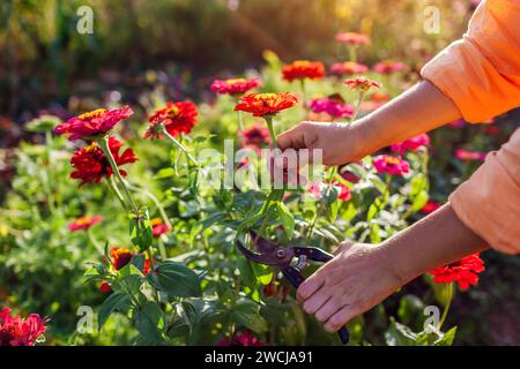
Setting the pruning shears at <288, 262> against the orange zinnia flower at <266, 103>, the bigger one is the pruning shears.
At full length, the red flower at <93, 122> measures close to 0.3ft.
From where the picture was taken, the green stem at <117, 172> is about 4.2ft away.
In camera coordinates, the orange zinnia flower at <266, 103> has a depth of 4.1ft.
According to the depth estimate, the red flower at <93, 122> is 4.0ft from the camera.
